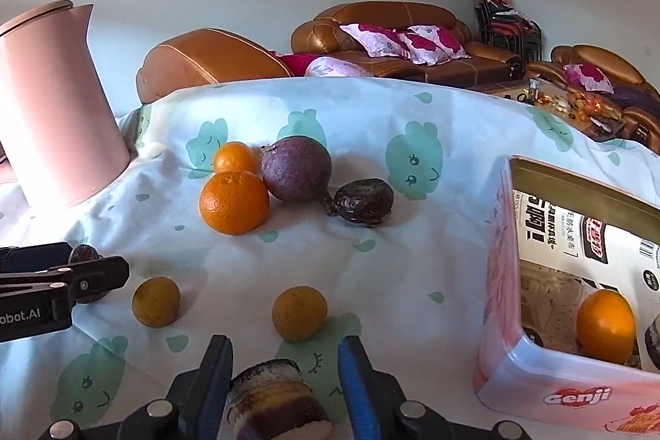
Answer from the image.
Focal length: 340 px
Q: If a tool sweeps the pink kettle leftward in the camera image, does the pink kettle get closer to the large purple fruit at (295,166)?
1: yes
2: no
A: 2
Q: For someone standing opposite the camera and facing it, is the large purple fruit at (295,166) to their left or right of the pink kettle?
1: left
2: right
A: 1
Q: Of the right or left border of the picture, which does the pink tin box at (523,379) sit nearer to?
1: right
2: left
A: 1
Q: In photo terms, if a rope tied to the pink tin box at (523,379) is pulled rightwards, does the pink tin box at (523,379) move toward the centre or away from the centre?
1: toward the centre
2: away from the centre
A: 2
